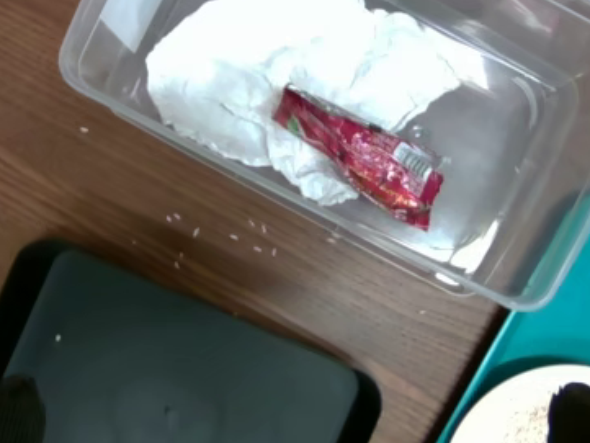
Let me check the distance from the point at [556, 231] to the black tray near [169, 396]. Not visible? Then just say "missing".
As the crow flies, the point at [556, 231] to the black tray near [169, 396] is 29.4 cm.

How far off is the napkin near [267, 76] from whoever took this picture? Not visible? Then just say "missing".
Looking through the camera, the napkin near [267, 76] is about 37.8 cm away.

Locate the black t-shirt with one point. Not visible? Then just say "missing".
missing

